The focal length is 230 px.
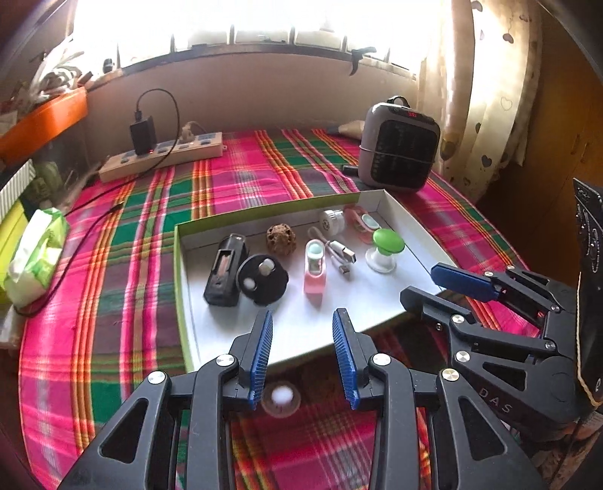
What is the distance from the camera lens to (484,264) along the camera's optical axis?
25.3cm

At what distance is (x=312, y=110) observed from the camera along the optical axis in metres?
0.50

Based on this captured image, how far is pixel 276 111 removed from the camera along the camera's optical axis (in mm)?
481

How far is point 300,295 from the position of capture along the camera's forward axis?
198mm

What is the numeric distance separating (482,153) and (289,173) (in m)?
0.81

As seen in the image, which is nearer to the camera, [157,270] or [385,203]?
[157,270]

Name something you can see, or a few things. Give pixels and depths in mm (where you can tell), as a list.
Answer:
- white round cap (332, 222): 233 mm
- black charger block (224, 271): 181 mm
- USB cable (339, 256)
- green-topped knob (386, 245): 207 mm
- brown knobbly ball (281, 238): 207 mm
- clear disc (281, 396)

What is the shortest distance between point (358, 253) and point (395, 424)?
7.89 inches

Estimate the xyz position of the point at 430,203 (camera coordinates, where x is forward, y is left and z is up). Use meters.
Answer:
(0.336, -0.215, 0.087)

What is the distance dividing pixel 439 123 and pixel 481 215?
257mm

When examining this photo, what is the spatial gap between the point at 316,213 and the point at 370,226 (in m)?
0.06

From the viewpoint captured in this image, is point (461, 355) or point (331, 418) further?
point (331, 418)

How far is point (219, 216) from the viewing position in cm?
20.9

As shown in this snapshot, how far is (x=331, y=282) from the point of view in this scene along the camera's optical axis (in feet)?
0.69

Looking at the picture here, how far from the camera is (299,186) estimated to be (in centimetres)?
31.8

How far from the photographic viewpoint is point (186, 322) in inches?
5.88

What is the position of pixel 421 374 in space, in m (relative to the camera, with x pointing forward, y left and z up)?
(0.071, -0.045, -0.045)

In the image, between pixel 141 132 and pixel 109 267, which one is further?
pixel 141 132
